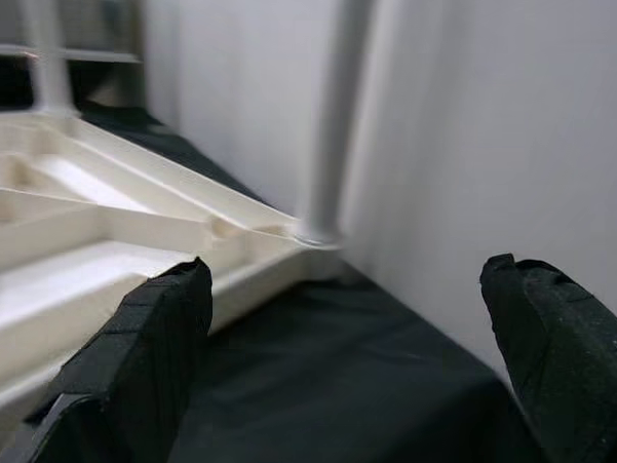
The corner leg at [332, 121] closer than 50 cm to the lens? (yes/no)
Yes.

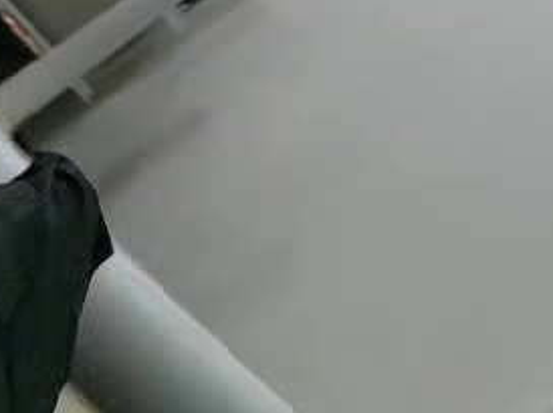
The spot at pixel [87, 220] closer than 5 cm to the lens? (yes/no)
No.

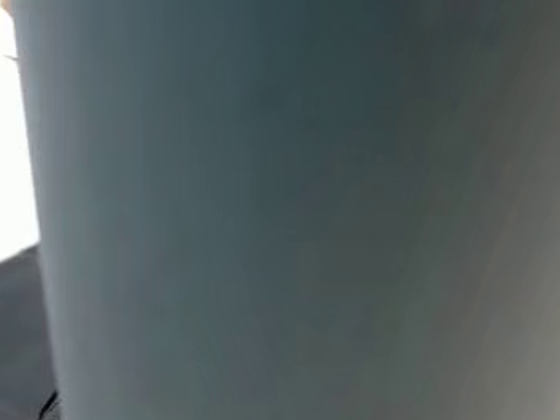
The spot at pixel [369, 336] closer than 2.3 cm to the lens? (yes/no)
No.

